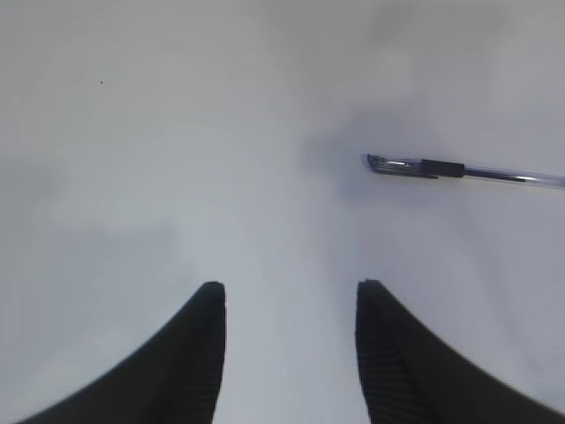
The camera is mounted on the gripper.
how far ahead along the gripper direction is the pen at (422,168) around 19.8cm
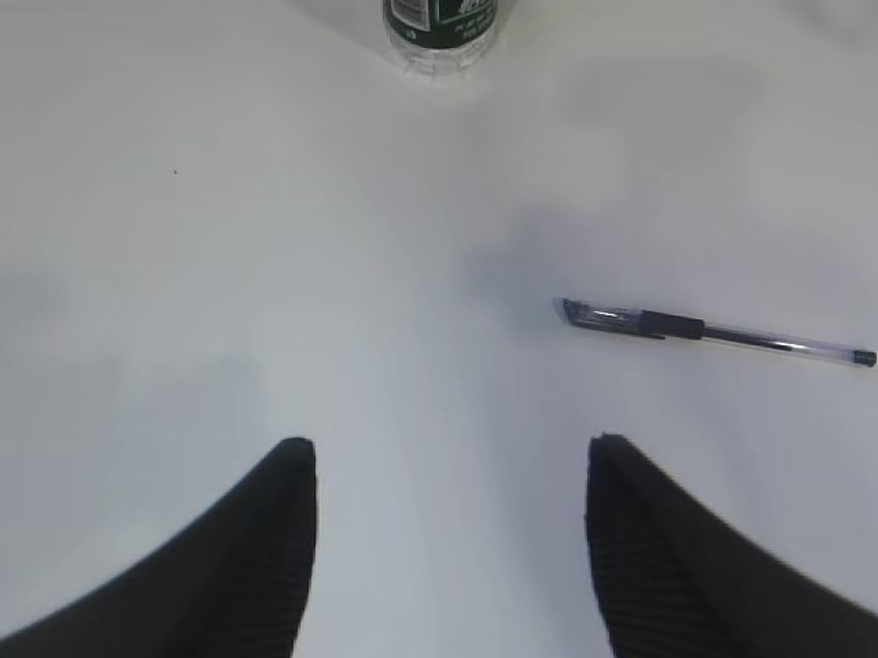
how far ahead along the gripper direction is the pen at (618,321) around 20.5cm
